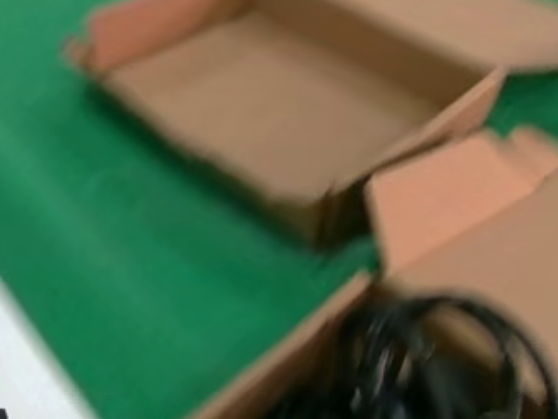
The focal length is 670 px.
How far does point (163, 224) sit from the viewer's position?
0.417m

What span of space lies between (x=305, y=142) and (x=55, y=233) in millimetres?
187

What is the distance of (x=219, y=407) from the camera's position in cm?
27.8

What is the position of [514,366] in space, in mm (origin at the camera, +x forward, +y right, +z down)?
(300, 97, 65)

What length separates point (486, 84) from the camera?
0.464 metres

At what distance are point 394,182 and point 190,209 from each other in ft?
0.431

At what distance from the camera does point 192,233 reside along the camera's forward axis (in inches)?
16.28

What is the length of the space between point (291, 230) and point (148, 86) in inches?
7.42

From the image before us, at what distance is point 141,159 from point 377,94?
196mm

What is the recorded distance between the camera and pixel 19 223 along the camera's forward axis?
40.6cm

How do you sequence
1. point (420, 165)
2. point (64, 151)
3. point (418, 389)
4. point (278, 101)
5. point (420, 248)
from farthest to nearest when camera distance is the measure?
1. point (278, 101)
2. point (64, 151)
3. point (420, 165)
4. point (420, 248)
5. point (418, 389)

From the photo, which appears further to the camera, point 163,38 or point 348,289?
point 163,38

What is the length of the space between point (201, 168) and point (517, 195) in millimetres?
196

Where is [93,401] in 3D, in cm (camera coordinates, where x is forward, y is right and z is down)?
(34.1, -9.5, 9.7)

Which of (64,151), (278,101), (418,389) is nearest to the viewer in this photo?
(418,389)

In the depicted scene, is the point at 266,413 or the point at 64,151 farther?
the point at 64,151

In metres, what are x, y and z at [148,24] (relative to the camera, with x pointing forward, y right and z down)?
(0.528, -0.106, -0.150)

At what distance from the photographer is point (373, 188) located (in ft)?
1.185

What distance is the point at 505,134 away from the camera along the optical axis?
0.512 meters

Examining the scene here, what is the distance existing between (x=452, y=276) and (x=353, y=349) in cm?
6.4

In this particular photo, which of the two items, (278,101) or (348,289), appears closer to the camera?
(348,289)

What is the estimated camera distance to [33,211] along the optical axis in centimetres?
41.2

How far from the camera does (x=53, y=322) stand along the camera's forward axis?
1.205 ft
